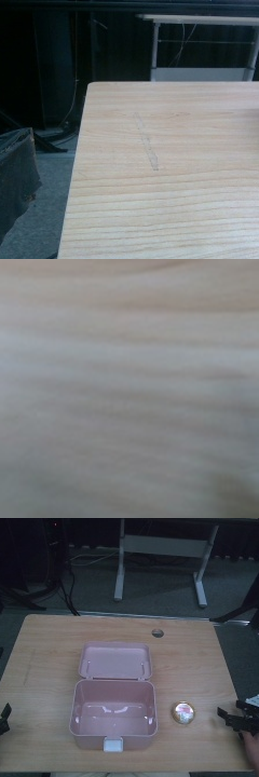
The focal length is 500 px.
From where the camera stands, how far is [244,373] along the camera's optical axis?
0.438 feet

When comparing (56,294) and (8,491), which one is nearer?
(8,491)

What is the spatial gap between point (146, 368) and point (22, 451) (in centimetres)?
3.8

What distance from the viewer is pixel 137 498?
0.380 feet

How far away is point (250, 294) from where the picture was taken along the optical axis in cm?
14.7

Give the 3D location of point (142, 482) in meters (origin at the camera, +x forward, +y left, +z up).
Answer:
(0.118, -0.002, -0.021)

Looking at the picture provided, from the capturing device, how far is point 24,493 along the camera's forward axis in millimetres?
114

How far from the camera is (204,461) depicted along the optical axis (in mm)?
121

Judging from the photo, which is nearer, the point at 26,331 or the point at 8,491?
the point at 8,491

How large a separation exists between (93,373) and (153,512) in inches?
1.47

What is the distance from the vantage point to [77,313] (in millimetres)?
140

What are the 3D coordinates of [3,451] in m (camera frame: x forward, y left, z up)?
(0.118, 0.030, -0.015)

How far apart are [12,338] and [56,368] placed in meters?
0.016

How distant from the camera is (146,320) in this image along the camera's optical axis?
140 millimetres

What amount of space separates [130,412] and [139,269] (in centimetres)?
4.8

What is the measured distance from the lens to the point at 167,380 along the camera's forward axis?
0.430 ft

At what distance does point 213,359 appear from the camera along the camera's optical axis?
0.443ft

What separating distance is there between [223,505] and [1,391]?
0.190 ft

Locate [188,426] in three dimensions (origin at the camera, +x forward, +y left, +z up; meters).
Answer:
(0.125, -0.013, -0.009)

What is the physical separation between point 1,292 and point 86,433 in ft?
0.169
